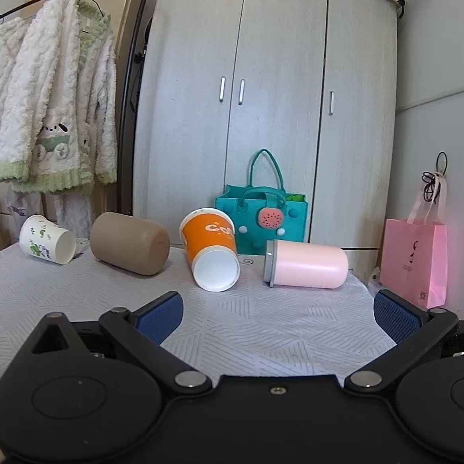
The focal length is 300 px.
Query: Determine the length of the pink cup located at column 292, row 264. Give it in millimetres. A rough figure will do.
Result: 113 mm.
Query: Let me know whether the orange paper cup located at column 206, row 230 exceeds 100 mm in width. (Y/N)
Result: N.
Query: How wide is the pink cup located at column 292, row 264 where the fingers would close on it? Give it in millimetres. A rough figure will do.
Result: 58 mm.
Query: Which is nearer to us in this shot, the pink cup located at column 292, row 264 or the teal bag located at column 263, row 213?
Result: The pink cup.
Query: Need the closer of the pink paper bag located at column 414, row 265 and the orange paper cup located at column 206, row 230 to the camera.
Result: The orange paper cup.
